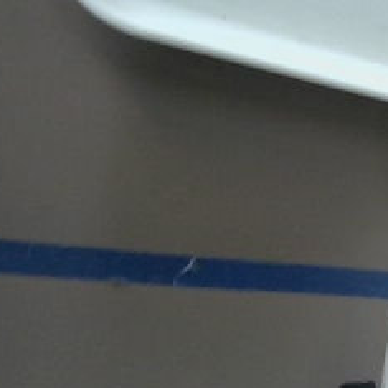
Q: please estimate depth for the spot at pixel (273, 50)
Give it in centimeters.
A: The spot at pixel (273, 50) sits about 22.0 cm away.
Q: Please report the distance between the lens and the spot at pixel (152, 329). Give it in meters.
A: Looks like 0.244 m.
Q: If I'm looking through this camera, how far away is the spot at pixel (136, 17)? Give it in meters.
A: Maybe 0.206 m.
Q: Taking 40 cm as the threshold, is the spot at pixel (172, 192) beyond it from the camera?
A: no
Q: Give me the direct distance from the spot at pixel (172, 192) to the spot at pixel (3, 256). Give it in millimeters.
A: Just about 50 mm.
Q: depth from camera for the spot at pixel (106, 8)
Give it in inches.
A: The depth is 7.9 in.
